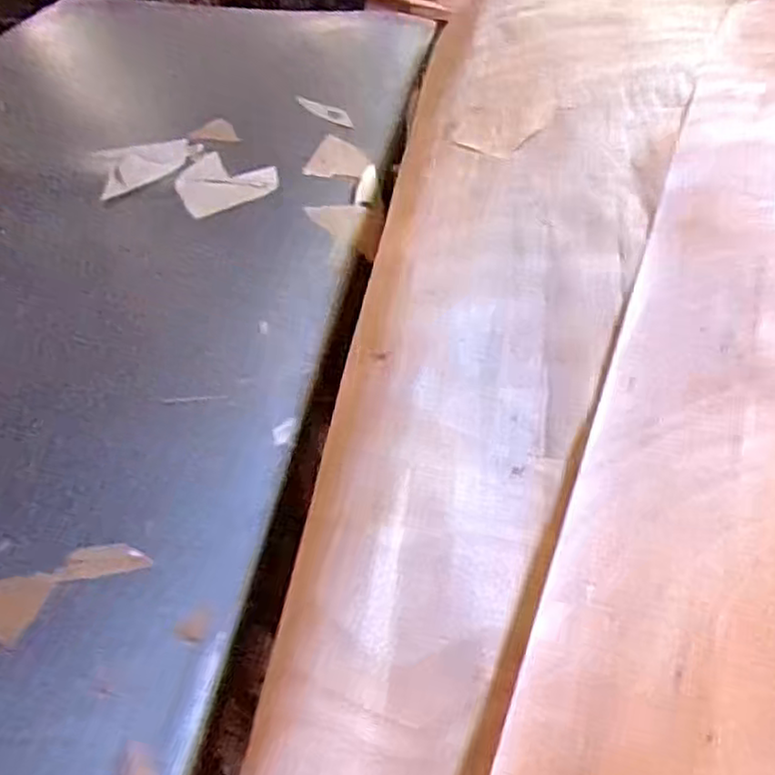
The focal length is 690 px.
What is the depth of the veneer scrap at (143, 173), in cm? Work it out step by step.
Endpoints: (94, 156), (188, 141)
True size ≈ 18.9 cm
Size in the image = √((188 - 94)² + (156 - 141)²) = 95 px
Distance from the camera = focal length · true size / size in the image = 690 · 18.9 / 95 = 137.3 cm
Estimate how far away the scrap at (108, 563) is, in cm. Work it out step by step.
Endpoints: (52, 576), (151, 558)
True size ≈ 11.5 cm
Size in the image = √((151 - 52)² + (576 - 558)²) = 101 px
Distance from the camera = focal length · true size / size in the image = 690 · 11.5 / 101 = 78.6 cm
